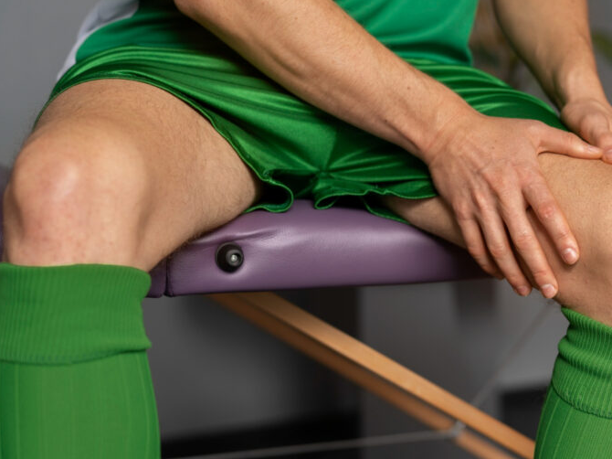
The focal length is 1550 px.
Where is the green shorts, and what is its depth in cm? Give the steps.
Position in the image: (300, 124)
Edge pixels: (56, 83), (561, 128)
Size in the image = sqrt((561 - 56)**2 + (128 - 83)**2) = 507 px
True size ~ 46.6 cm
Distance from the camera = focal length * true size / size in the image = 1550 * 46.6 / 507 = 142.5 cm
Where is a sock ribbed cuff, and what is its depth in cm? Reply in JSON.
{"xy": [67, 313], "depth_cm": 112.1}
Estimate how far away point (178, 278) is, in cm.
135.8
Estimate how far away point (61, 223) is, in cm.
113.5
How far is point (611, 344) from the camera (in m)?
1.252
